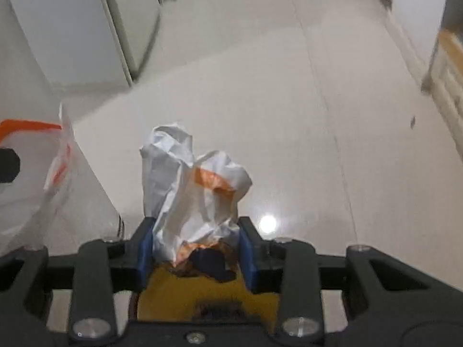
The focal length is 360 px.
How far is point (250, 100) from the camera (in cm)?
115.8
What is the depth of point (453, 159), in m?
0.865
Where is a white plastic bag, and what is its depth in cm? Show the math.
Position in the image: (192, 197)
Endpoints: (144, 197), (247, 191)
Size in pixels = √((247 - 144)² + (197 - 191)²) = 103 px
Physical size ≈ 4.2 cm
Depth = focal length × physical size / size in pixels = 360 × 4.2 / 103 = 14.7 cm
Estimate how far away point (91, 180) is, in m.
0.732
